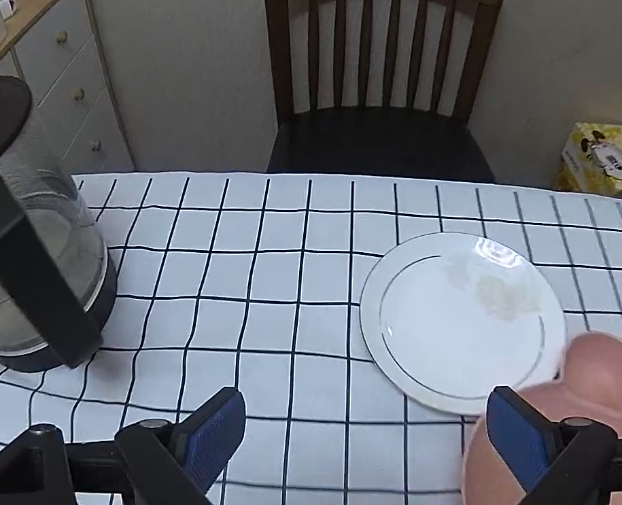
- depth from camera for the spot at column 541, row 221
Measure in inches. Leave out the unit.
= 16.6
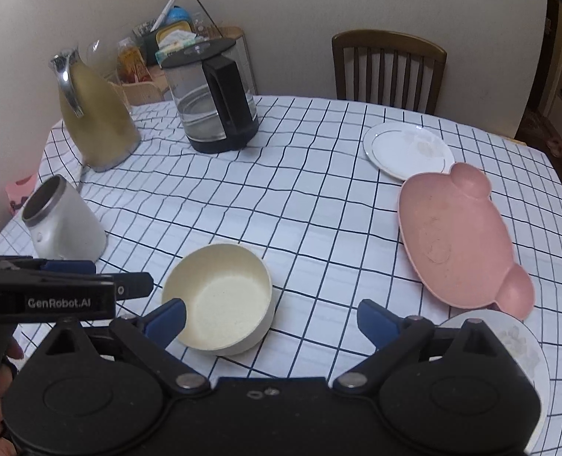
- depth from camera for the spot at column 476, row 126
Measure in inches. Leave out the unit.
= 36.8
